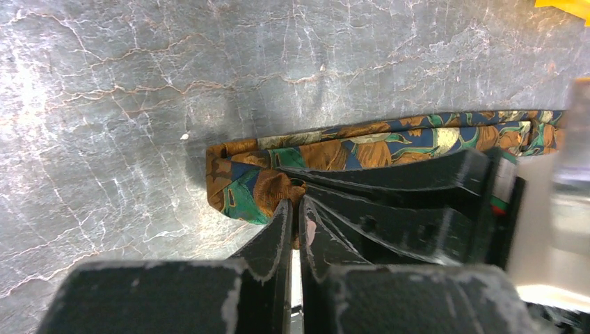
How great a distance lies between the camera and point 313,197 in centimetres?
17.2

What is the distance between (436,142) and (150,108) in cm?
25.4

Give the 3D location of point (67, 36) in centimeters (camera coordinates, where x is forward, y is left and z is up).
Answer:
(13.9, 10.8, 6.1)

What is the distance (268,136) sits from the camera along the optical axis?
21.0 centimetres

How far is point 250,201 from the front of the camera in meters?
0.158

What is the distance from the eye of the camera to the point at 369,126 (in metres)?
0.249

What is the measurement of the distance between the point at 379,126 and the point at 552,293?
6.88 inches

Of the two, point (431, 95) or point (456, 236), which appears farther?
point (431, 95)

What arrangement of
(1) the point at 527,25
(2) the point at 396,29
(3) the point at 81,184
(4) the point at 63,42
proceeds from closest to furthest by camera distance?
(4) the point at 63,42 → (3) the point at 81,184 → (2) the point at 396,29 → (1) the point at 527,25

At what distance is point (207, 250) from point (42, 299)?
9.2cm

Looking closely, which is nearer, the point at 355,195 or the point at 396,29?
the point at 355,195

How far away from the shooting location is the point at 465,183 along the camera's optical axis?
12.1cm

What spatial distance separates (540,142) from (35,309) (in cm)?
56.8

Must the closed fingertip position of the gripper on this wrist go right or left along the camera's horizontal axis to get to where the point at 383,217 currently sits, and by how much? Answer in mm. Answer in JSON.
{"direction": "right", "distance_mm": 42}

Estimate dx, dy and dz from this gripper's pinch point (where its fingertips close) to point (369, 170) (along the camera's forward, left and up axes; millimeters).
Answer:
(16, -40, 17)

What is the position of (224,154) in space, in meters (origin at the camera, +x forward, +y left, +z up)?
(0.194, 0.048, 0.008)

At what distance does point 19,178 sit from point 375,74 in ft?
0.771

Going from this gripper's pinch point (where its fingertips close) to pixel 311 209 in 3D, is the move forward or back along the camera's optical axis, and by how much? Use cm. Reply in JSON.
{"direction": "back", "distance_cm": 2.5}

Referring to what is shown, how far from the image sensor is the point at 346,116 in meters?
0.241

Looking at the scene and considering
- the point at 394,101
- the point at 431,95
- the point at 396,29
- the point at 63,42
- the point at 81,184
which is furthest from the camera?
the point at 431,95

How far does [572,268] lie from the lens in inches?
3.66

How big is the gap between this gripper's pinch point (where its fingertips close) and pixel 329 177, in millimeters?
34

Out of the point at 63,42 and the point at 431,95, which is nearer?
the point at 63,42

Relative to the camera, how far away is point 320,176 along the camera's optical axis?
0.582 ft

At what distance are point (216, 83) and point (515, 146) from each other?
390mm

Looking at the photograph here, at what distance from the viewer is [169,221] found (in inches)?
7.53

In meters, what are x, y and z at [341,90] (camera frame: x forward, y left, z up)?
(0.231, -0.032, 0.060)
